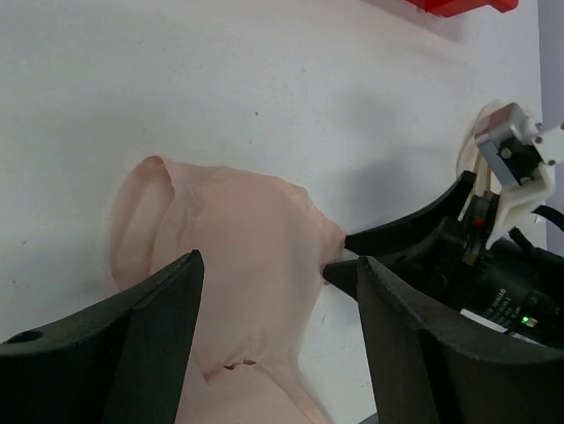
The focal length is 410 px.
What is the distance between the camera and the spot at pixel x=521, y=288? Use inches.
9.7 in
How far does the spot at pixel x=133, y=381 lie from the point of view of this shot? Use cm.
8.9 cm
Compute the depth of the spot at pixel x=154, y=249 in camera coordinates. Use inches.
9.6 in
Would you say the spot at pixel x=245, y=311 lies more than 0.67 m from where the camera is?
No
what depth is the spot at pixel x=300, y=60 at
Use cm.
33.2 cm
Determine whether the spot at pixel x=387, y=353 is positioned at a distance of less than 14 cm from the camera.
Yes
